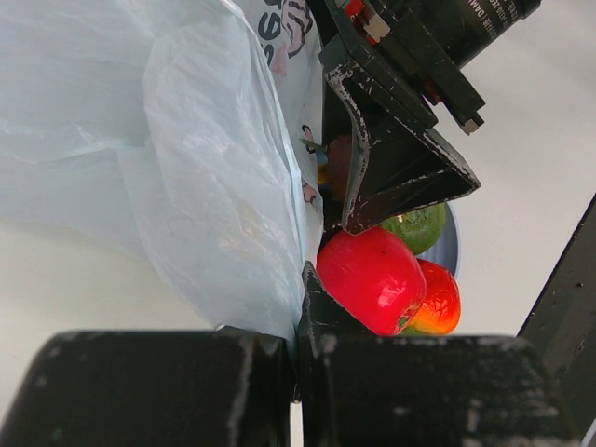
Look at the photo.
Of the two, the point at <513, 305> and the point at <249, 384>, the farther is the point at <513, 305>.
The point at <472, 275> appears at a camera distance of 34.4 centimeters.
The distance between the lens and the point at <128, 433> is 2.9 centimeters.
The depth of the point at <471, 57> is 16.0 centimeters.
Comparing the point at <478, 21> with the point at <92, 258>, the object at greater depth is the point at <92, 258>.
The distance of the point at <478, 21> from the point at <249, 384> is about 17.0 centimeters.
